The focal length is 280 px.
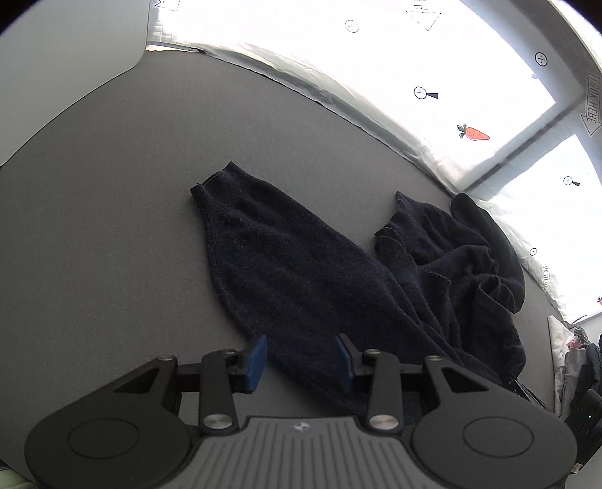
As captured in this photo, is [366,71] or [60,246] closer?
[60,246]

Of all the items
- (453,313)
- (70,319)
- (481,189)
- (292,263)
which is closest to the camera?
(70,319)

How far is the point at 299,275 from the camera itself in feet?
1.000

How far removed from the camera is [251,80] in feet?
1.499

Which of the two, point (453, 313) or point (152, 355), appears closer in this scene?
point (152, 355)

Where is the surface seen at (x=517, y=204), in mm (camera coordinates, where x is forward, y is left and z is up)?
(528, -536, 171)

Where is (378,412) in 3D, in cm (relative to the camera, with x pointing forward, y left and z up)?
(6.5, -2.0, -3.6)

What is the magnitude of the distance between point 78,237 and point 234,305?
18.9 centimetres

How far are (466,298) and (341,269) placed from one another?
0.817 feet

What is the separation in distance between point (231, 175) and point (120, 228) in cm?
14.7

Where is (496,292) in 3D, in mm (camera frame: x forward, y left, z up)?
(431, -364, -36)

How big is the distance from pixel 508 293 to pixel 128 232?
626mm

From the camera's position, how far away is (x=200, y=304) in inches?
10.28

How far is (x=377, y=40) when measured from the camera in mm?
382

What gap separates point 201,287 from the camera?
10.58 inches

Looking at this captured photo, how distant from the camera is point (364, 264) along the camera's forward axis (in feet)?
1.032

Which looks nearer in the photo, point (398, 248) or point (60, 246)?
point (60, 246)

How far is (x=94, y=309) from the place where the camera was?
0.699 feet

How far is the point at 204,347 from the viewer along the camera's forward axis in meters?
0.246

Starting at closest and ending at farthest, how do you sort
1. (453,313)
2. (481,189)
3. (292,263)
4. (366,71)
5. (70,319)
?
1. (70,319)
2. (292,263)
3. (453,313)
4. (366,71)
5. (481,189)

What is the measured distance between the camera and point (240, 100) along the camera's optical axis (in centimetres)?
41.5

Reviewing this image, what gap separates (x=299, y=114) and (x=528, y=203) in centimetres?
57.9

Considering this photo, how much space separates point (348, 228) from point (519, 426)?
13.83 inches
